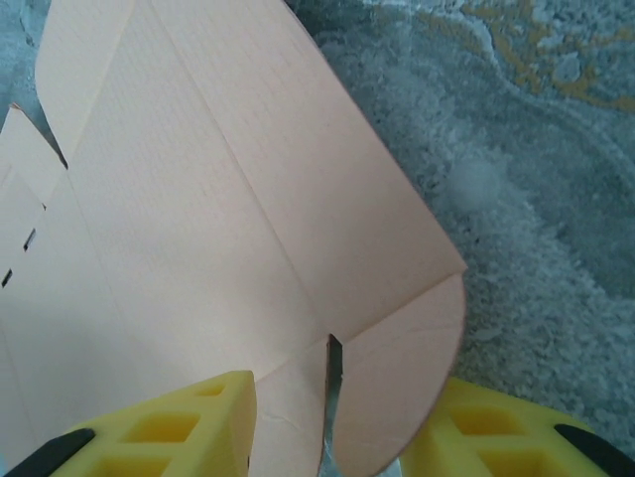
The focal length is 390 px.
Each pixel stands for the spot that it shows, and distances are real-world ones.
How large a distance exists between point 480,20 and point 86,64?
6.74 inches

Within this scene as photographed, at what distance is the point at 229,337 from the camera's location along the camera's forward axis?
13.5cm

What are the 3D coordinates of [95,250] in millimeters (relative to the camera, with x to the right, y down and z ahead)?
(-108, 6, 186)

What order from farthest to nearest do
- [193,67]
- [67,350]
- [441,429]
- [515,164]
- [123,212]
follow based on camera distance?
1. [67,350]
2. [123,212]
3. [193,67]
4. [515,164]
5. [441,429]

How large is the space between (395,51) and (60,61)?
0.175 m

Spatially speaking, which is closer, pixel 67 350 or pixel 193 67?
pixel 193 67

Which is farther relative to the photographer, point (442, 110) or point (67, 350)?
point (67, 350)

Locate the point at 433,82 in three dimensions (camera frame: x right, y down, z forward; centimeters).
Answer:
(2.8, -3.8, 9.4)

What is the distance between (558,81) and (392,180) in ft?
0.129

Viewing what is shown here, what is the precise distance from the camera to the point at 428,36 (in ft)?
0.308

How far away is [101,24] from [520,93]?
171 mm

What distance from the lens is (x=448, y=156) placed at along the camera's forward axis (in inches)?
3.64

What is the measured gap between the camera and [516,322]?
8.6cm

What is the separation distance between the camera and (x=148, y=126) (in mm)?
154

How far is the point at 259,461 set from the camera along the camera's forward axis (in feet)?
0.406

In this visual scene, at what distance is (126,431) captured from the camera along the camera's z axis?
2.54 inches

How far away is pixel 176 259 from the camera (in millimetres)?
150
